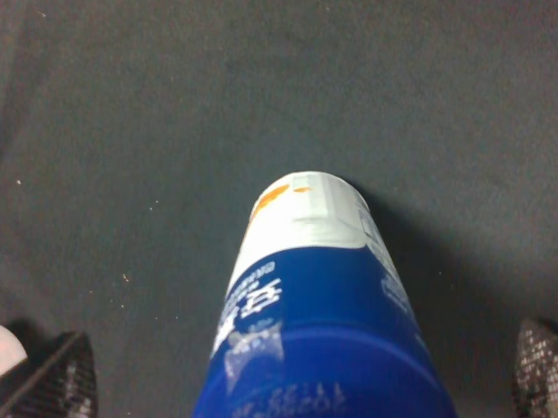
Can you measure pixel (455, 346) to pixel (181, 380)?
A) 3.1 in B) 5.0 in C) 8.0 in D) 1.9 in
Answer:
B) 5.0 in
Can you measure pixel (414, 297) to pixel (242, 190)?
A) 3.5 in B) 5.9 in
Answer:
A) 3.5 in
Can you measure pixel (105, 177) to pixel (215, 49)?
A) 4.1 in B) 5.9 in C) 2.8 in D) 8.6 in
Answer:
C) 2.8 in
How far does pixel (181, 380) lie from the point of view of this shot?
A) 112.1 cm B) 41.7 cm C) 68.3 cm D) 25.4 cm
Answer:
D) 25.4 cm
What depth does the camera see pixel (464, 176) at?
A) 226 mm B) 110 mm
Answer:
A) 226 mm
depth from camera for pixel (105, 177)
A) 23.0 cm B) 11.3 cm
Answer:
A) 23.0 cm
